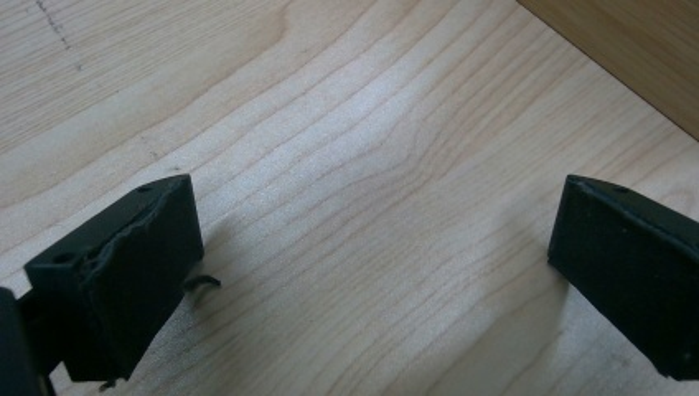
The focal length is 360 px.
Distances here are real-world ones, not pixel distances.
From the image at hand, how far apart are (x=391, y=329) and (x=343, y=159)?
0.049 metres

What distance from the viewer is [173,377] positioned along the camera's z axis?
3.27 inches

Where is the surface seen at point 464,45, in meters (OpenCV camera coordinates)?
(0.039, -0.052, 0.122)

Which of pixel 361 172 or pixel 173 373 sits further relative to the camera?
pixel 361 172

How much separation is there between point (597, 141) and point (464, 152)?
0.137ft

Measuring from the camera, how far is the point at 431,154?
0.348 feet

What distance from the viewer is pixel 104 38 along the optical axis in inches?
4.82

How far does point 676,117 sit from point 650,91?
0.011 meters

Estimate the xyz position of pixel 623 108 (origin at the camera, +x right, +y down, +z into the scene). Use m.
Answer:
(0.087, -0.029, 0.113)

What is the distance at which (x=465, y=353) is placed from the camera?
0.085 metres

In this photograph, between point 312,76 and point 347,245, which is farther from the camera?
point 312,76

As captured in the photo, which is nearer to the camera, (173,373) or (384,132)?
(173,373)

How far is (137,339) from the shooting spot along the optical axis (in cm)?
6.4

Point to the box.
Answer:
(627, 50)

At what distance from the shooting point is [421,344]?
0.086m

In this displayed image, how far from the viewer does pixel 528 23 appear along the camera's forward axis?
0.126 meters

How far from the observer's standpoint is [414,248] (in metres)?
0.095
